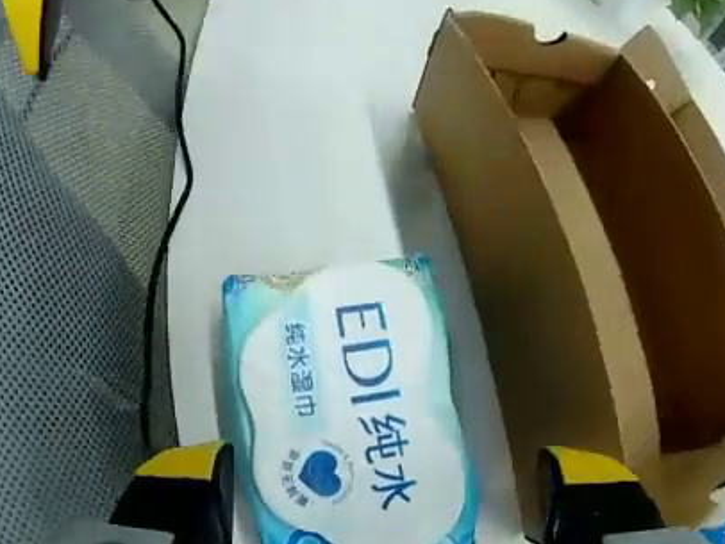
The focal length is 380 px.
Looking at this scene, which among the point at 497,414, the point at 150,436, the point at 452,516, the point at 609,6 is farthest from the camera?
the point at 609,6

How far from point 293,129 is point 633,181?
24.5cm

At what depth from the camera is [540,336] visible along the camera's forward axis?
14.6 centimetres

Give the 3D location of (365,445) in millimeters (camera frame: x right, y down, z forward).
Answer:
(1, 59, 119)

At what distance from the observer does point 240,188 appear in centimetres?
21.5

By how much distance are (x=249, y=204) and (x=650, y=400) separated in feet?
0.979

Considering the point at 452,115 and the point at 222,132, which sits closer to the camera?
the point at 452,115

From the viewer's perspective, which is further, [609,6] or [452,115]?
[609,6]

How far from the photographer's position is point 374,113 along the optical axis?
0.818 feet

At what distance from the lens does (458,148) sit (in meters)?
0.197

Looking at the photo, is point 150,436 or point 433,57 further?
point 433,57

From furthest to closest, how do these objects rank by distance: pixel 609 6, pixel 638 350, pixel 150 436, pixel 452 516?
1. pixel 609 6
2. pixel 638 350
3. pixel 150 436
4. pixel 452 516

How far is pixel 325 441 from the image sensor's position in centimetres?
11.8

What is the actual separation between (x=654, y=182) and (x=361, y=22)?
28.2cm

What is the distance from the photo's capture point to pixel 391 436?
121 millimetres

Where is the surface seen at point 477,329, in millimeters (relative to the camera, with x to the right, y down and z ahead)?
(64, 32, 202)

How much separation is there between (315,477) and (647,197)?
26.7cm

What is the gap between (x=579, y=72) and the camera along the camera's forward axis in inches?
8.43

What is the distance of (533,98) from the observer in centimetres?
24.4

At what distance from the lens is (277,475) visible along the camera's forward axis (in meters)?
0.112

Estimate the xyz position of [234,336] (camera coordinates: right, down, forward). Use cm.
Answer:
(-4.7, 2.3, 13.2)

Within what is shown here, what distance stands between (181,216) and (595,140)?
0.304 m

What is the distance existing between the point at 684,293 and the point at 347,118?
262mm
